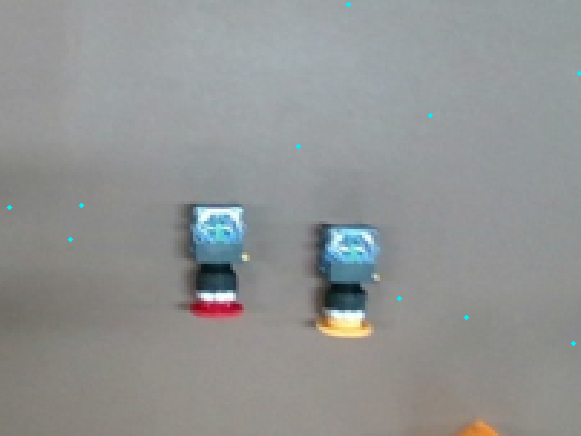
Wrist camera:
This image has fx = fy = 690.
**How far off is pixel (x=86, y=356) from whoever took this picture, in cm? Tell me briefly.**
48.0 centimeters or so.

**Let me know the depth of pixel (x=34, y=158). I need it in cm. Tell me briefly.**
Around 45.0 centimeters.

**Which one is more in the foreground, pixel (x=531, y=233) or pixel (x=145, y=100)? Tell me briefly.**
Pixel (x=145, y=100) is closer to the camera.

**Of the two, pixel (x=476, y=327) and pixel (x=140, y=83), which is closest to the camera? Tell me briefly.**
Pixel (x=140, y=83) is in front.

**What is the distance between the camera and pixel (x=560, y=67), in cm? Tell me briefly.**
It's about 52.0 centimeters away.

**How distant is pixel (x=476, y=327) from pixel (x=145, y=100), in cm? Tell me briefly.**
My estimate is 29.6 centimeters.

